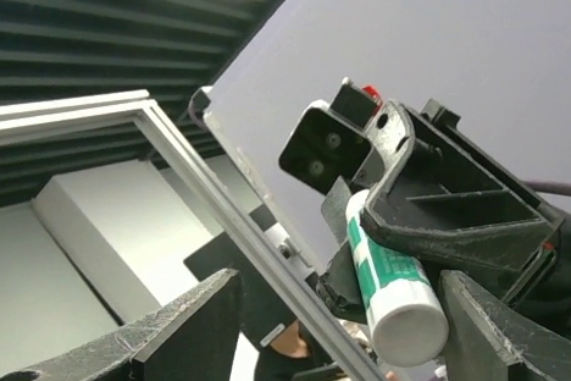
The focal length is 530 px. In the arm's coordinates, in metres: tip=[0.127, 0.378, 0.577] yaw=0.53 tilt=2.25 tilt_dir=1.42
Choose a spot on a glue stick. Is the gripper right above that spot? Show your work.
Glue stick: at (408, 324)
Spot straight below the gripper: (350, 290)
Offset right in the picture ≈ 0.007 m
Offset up in the picture ≈ -0.018 m
Picture right, in the arm's axes = (cos(yaw), sin(yaw)) = (cos(0.53), sin(0.53)) = (0.863, 0.506)
Picture up, in the arm's axes = (-sin(yaw), cos(yaw)) = (-0.506, 0.863)
Move = offset right * picture right + offset up * picture up = 0.007 * (0.863, 0.506) + (-0.018) * (-0.506, 0.863) = (0.015, -0.012) m
New position = tip + move = (0.127, 0.378) + (0.015, -0.012) = (0.142, 0.366) m
Length of the move = sqrt(0.015^2 + (-0.012)^2) = 0.019 m
Lined up (within 0.02 m)? 0.019 < 0.02, so yes
